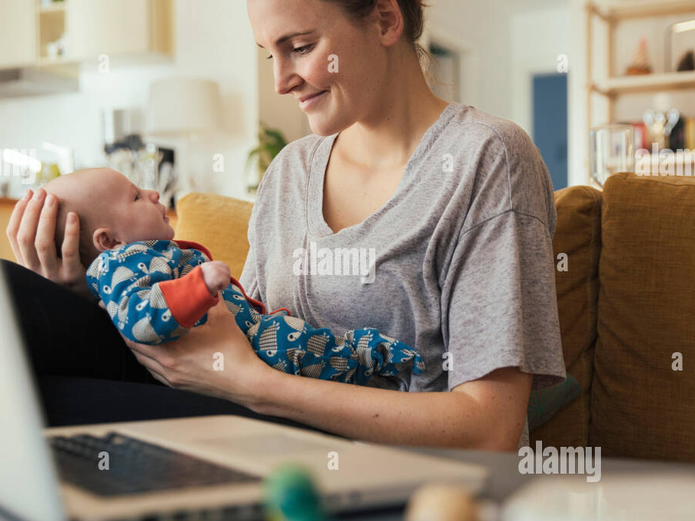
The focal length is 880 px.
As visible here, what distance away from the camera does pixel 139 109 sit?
17.1 feet

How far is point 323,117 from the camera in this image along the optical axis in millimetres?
1312

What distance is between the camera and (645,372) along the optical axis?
4.80ft

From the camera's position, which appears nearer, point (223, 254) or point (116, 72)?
point (223, 254)

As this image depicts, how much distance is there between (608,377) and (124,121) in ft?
13.8

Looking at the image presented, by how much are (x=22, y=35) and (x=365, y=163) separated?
438cm

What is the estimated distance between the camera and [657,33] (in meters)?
5.78

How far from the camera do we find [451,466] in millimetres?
504

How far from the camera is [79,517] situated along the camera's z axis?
0.40 m

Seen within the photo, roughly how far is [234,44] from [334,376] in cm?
400

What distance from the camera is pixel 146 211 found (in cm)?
127

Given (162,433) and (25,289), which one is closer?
(162,433)

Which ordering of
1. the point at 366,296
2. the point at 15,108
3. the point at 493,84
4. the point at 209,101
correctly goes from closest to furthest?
the point at 366,296
the point at 209,101
the point at 15,108
the point at 493,84

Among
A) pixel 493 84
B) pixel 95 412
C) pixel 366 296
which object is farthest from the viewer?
pixel 493 84

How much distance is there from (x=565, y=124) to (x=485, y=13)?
4.83 feet

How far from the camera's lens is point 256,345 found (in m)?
1.15

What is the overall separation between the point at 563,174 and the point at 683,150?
3.35 meters

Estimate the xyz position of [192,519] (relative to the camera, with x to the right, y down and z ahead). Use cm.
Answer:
(-8, 13, 42)

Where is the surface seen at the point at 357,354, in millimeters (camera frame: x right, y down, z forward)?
(13, 125, 1169)

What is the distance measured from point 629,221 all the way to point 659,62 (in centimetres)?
472

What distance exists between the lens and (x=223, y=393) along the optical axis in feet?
3.41

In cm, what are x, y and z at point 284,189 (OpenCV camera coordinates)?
(-11, -12, 148)

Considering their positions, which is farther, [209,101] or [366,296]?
[209,101]
